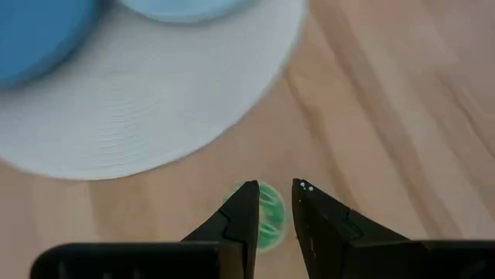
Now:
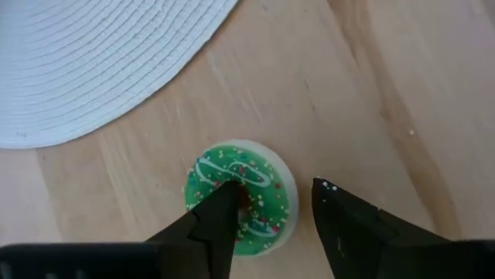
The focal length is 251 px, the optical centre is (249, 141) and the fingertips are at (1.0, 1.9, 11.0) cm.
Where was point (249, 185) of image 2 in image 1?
[263, 202]
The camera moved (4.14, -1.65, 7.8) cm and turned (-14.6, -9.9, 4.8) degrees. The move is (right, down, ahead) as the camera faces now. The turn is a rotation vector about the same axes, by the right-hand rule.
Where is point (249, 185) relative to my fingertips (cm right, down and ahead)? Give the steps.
Match in image 1: (263, 202)
Lens distortion: small
Corrected for the turn = (263, 202) rotated by (14.6, 9.9, -4.8) degrees = (309, 134)
Disparity in x = 309 - 249 = 60 px
Pixels from centre = 309 - 249 = 60 px
Depth = (focal length * move right - pixels from centre * move ahead) / disparity = (251 * 4.14 - 60 * 7.8) / 60 = (1039.14 - 468) / 60 = 571.14 / 60 = 9.5 cm
Right of the camera = (x - centre x) * depth / focal length = (249 - 249) * 9.5 / 251 = 0.0 cm
Down from the camera = (y - centre y) * depth / focal length = (185 - 141) * 9.5 / 251 = 1.7 cm
Offset = (right, down, depth) - fingertips = (0.0, 1.7, 9.5) - (1.0, 1.9, 11.0) = (-1.0, -0.2, -1.5) cm
Is that point where the fingertips would close? yes
